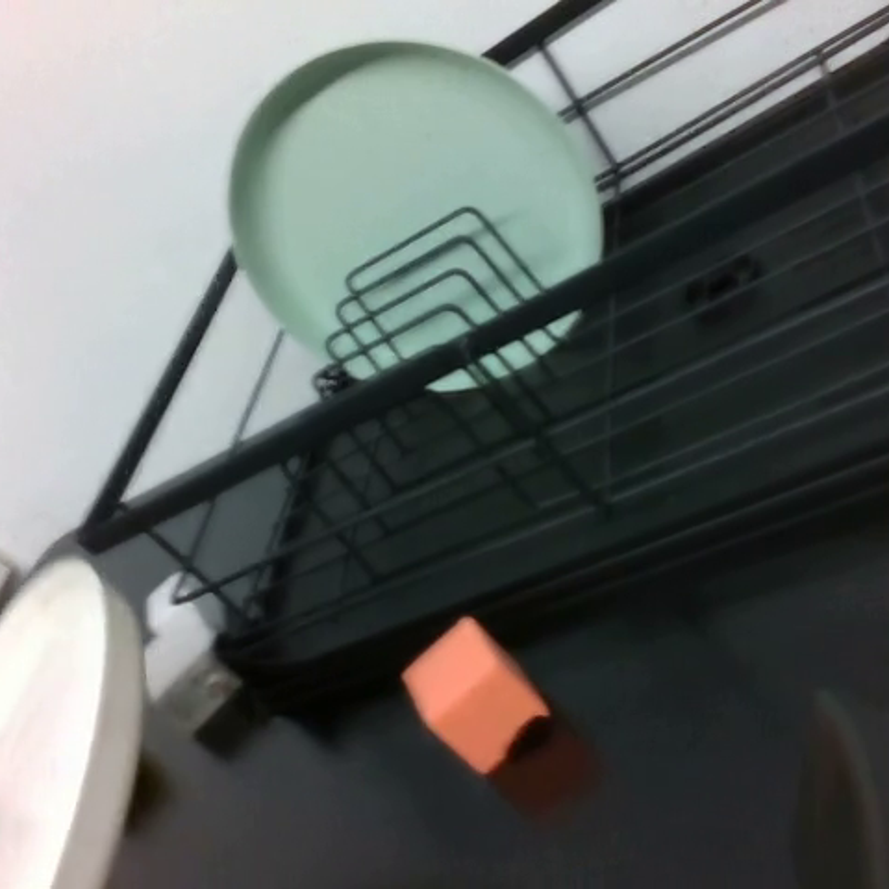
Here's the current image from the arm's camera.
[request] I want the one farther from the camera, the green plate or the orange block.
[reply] The green plate.
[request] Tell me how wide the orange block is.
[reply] 5.1 cm.
